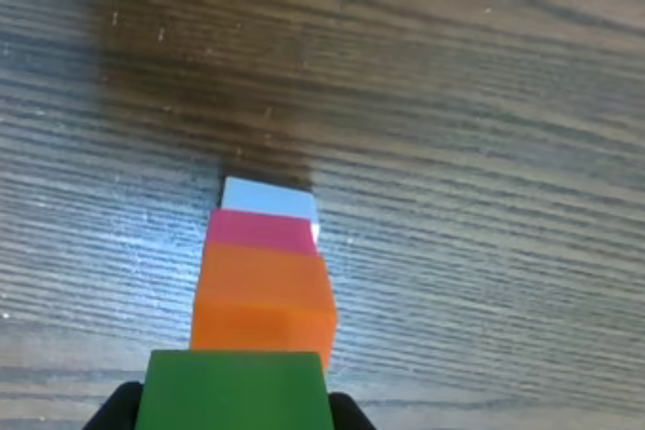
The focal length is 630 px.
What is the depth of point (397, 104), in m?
0.172
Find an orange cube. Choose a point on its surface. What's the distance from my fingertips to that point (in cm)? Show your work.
Where the fingertips would meet: at (232, 422), depth ≈ 9.9 cm
Orange cube: at (264, 297), depth ≈ 11.3 cm
Forward = object depth − fingertip depth = 11.3 − 9.9 = 1.4 cm
Right of the fingertips ≈ 0.6 cm
Down from the fingertips ≈ -1.8 cm
Straight-line distance = √(forward² + right² + down²) = √(1.4² + 0.6² + (-1.8)²) = 2.4 cm
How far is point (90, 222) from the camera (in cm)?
18.8
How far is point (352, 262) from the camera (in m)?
0.190
